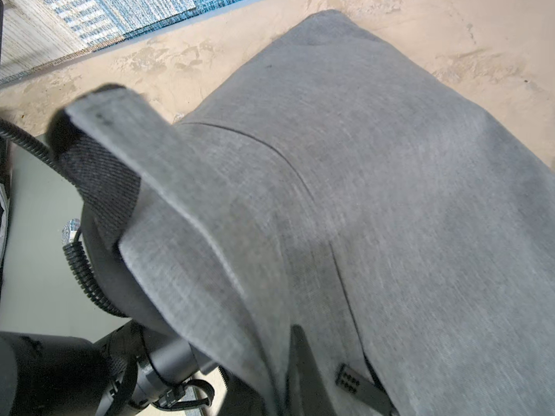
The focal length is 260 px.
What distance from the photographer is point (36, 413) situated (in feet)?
0.41

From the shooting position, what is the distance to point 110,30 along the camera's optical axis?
0.42m

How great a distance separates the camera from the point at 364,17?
318mm

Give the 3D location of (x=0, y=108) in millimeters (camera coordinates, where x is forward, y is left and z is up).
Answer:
(444, 483, 163)

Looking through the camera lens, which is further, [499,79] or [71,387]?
[499,79]

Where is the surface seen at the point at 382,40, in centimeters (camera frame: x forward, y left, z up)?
(29.8, -12.2, 18.2)

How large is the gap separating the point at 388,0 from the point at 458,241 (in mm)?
286

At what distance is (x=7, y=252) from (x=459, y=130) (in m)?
0.55

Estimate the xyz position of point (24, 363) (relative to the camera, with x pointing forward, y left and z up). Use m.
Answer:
(0.123, 0.118, -0.067)

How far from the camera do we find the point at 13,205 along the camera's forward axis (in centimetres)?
36.5

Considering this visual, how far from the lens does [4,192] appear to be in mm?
355

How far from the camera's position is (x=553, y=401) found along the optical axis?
0.17m

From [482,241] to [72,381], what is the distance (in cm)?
28.7

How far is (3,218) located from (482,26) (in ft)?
2.08

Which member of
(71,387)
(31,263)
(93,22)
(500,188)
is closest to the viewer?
(71,387)

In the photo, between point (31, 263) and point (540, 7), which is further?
point (31, 263)

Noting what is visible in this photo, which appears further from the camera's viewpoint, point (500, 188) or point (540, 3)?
point (540, 3)

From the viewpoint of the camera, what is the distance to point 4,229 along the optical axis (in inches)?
13.67

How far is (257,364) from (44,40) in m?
0.60

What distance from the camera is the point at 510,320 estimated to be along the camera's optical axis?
0.18m

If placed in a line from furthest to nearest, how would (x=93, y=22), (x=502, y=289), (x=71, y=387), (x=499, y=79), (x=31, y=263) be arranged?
(x=93, y=22)
(x=31, y=263)
(x=499, y=79)
(x=502, y=289)
(x=71, y=387)

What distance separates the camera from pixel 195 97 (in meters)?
0.35

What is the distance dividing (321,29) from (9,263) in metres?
0.49
